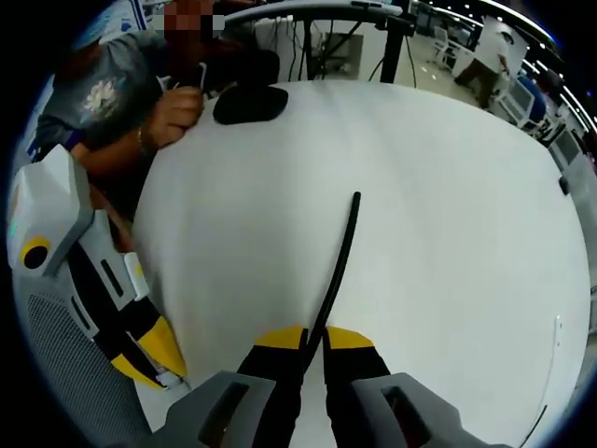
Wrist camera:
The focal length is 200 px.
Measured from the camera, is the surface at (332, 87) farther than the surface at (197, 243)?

Yes.

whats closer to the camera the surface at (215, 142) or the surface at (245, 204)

The surface at (245, 204).

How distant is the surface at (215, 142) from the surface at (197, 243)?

12.7 cm.

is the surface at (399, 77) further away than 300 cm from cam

No.

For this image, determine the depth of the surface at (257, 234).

15.5 cm.

